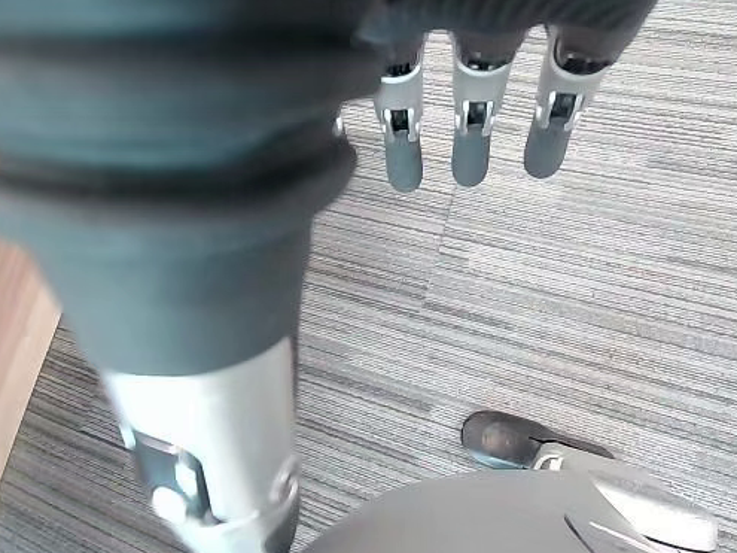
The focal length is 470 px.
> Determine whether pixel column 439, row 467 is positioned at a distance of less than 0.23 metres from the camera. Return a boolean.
false
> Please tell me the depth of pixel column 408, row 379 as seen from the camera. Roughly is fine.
58 centimetres
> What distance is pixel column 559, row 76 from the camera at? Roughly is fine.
14 centimetres
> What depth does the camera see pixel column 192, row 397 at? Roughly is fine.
6 centimetres
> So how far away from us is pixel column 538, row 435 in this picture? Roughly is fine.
52 centimetres
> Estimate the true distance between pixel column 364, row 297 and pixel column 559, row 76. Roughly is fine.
49 centimetres
